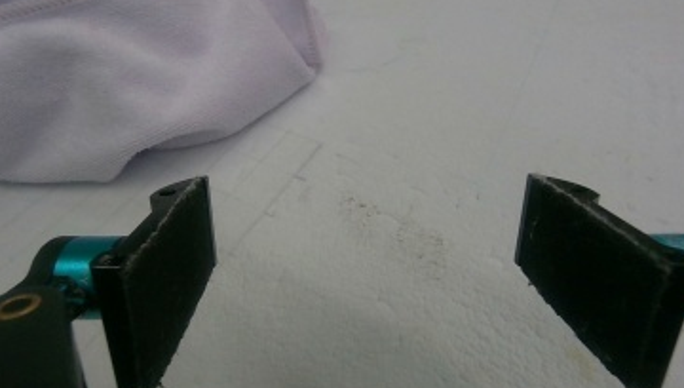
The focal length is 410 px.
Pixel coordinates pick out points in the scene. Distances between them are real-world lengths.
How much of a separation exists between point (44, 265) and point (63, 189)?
0.14 meters

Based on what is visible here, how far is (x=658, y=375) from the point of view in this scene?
0.07m

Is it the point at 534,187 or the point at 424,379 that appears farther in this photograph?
the point at 424,379

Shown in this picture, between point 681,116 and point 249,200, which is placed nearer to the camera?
point 249,200

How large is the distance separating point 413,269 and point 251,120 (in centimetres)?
11.2

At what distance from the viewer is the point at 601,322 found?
76mm

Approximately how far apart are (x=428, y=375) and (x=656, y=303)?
0.269ft

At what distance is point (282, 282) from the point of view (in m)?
0.15

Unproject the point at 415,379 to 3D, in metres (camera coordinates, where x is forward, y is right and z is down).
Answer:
(0.133, 0.023, 0.059)

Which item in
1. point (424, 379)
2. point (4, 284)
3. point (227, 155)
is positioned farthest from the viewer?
point (227, 155)

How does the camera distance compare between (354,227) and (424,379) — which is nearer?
(424,379)

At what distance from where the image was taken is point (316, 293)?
152 millimetres

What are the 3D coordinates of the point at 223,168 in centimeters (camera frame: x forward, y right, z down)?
(19.4, -5.6, -1.2)

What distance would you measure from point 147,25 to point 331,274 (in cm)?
13.5

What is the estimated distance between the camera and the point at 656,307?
0.215 ft

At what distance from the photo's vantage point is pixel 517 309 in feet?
0.48

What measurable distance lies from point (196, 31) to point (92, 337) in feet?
0.45

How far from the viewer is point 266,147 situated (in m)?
0.20

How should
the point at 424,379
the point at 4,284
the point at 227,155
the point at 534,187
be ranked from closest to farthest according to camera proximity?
the point at 534,187
the point at 424,379
the point at 4,284
the point at 227,155

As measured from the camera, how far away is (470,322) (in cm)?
14.4

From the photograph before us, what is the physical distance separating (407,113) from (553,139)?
2.79 inches

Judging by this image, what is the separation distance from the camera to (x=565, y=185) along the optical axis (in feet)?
0.29

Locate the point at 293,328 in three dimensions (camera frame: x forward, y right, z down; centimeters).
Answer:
(14.4, -1.7, 4.7)
